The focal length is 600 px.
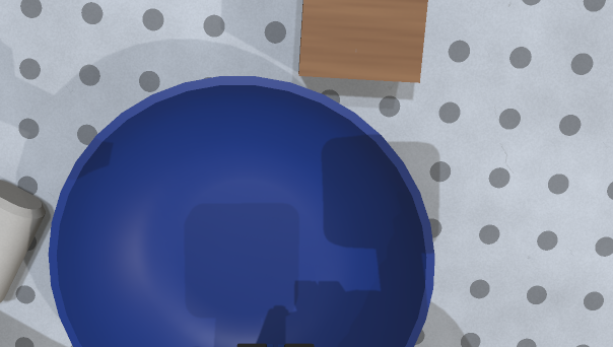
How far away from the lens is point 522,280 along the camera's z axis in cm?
25.0

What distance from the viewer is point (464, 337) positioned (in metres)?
0.254

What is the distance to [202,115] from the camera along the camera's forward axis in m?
0.218

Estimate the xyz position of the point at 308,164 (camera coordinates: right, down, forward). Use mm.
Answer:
(0, -3, 233)

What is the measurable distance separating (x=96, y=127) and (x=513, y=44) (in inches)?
6.46

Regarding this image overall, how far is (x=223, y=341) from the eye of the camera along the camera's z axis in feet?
0.810

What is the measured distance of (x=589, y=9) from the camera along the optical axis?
0.754ft

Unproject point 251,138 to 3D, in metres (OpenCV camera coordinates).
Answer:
(-0.021, -0.013, 0.229)

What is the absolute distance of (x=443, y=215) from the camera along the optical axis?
24.4 cm

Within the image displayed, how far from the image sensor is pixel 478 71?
0.233 m

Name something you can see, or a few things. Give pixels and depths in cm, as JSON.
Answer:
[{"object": "bowl", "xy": [239, 246], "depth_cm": 24.1}, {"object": "block", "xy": [363, 15], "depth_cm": 19.1}]

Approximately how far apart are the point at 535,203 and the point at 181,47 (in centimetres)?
15.2

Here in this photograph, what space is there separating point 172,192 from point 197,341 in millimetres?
63

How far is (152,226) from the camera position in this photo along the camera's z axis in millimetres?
238
